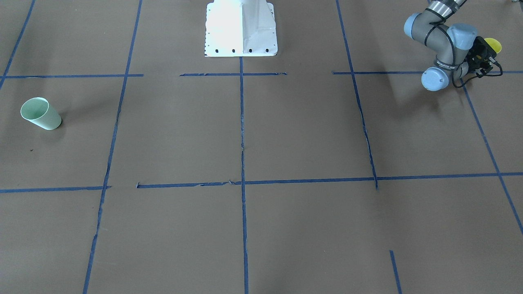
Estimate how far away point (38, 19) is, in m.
1.063
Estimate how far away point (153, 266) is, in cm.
73.2
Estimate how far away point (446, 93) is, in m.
1.001
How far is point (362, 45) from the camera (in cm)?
107.3
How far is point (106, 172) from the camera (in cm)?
83.3
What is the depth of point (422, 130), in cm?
93.4
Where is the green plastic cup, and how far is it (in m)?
(37, 110), 0.850 m
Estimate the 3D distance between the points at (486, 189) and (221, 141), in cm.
82.5
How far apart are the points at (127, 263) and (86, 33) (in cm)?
85.3
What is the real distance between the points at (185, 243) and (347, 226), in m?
0.452
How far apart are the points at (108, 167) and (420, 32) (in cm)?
105.2
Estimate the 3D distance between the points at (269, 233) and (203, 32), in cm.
77.3
